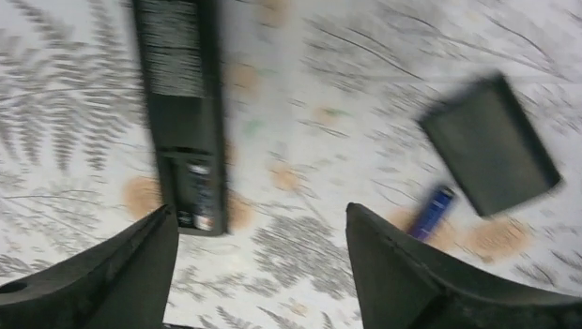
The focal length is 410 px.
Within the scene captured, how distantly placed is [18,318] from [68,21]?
0.167 meters

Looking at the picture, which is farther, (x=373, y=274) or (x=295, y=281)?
(x=295, y=281)

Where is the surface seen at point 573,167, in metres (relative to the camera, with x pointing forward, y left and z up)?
(0.194, -0.129, -0.001)

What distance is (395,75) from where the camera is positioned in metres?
0.179

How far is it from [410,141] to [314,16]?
7.3 cm

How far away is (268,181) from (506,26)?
12.7 centimetres

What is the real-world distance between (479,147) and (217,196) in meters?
0.127

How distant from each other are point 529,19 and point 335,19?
0.074m

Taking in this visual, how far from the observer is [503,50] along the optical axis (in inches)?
6.65

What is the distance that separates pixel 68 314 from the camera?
6.5 cm

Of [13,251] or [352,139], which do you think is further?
[13,251]

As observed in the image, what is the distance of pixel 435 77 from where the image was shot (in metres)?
0.177

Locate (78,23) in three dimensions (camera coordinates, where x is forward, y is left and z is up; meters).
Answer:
(0.179, 0.098, 0.065)

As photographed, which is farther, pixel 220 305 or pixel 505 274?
pixel 220 305

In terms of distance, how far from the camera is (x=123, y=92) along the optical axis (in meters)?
0.196

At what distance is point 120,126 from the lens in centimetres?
20.6

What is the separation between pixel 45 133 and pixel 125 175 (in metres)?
0.048

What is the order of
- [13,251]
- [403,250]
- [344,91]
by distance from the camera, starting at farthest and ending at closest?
[13,251] > [344,91] > [403,250]

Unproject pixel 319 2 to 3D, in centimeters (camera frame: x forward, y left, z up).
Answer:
(16.5, -1.1, 6.6)

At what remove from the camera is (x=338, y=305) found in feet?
0.863

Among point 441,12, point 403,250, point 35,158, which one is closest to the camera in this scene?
point 403,250

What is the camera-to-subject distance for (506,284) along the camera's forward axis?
0.079 metres

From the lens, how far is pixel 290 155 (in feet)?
0.674
